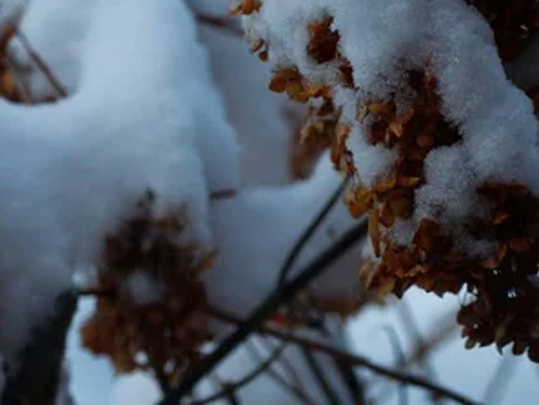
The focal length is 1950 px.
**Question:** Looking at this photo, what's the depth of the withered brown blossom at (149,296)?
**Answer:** Around 31.5 inches

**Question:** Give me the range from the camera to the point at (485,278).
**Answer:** Around 25.5 inches

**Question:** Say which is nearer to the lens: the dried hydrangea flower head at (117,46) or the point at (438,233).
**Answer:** The point at (438,233)

